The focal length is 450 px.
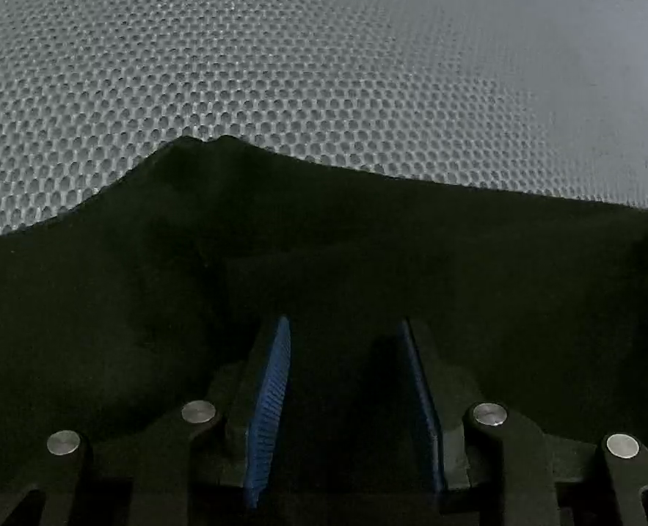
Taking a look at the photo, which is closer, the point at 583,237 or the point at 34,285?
the point at 34,285

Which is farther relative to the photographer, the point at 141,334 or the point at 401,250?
the point at 401,250

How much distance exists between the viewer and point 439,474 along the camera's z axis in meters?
0.072

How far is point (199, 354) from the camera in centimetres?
11.7

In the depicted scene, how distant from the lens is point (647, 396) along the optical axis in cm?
15.7

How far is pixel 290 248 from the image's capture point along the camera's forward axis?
0.448ft

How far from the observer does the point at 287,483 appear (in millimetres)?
117

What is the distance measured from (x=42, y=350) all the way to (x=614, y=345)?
0.208 meters

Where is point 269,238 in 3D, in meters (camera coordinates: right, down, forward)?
(-0.016, -0.007, 0.136)

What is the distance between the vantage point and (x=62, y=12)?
0.160 meters

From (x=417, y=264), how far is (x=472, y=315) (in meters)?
0.027

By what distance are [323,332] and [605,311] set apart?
0.125 metres

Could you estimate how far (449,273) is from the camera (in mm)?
151

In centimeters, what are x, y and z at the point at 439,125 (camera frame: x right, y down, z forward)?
(5.2, -6.1, 19.2)

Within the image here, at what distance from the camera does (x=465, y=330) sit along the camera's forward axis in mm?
147

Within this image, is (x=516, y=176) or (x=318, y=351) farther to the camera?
(x=516, y=176)

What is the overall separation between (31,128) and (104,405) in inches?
4.15

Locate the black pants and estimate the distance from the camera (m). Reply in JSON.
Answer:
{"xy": [412, 271], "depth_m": 0.147}
